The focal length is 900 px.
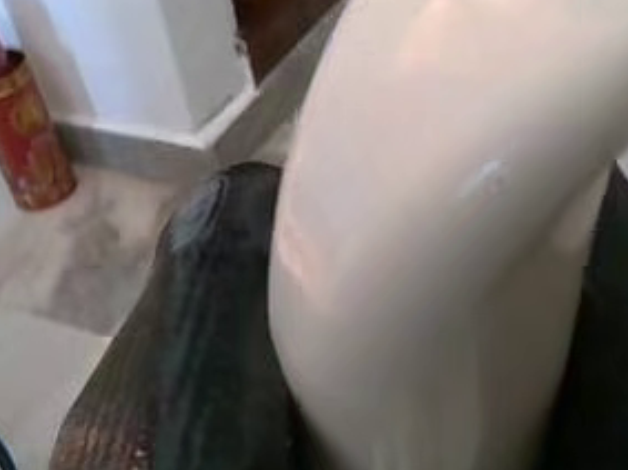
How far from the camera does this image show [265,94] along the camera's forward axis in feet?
4.503

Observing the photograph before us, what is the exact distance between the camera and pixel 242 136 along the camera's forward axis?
4.421 feet

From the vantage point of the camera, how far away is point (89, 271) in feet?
4.109

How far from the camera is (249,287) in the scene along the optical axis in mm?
67

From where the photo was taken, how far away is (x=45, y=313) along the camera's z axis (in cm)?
120.1

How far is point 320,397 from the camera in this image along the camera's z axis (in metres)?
0.063

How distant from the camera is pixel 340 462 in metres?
0.067
